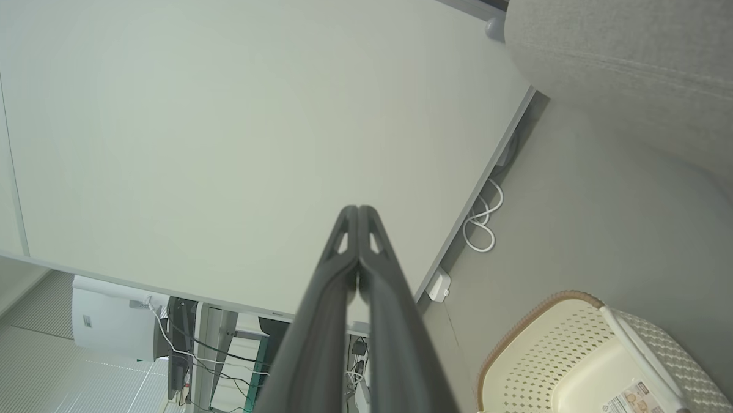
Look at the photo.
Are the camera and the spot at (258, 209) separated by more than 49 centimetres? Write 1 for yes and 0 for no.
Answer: 1
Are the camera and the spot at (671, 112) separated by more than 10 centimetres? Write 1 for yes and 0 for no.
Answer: 1
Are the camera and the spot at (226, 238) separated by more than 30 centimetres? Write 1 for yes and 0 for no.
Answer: 1
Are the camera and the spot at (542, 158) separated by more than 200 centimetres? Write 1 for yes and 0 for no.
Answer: 0
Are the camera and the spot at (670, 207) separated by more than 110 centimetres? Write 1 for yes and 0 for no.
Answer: 0
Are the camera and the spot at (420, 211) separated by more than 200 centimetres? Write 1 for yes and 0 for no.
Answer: 0
